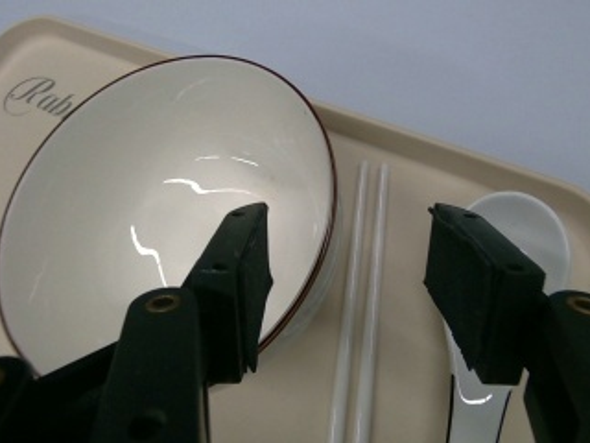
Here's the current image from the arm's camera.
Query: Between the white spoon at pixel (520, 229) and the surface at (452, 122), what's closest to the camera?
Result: The white spoon at pixel (520, 229) is the nearer one.
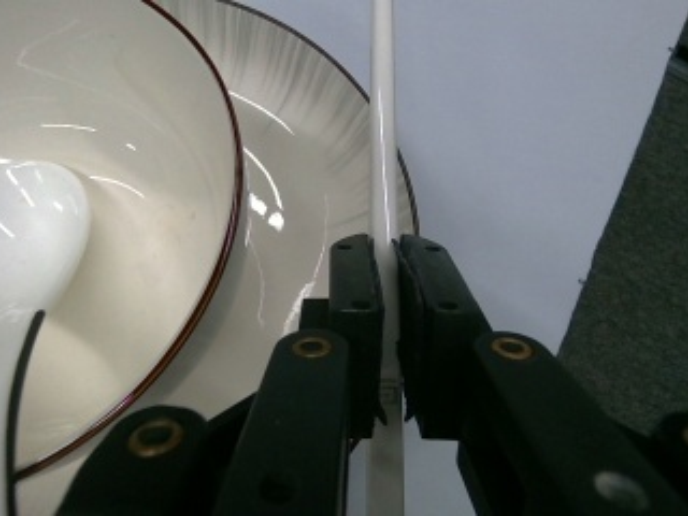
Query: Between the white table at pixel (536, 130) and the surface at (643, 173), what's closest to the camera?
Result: The white table at pixel (536, 130) is the nearer one.
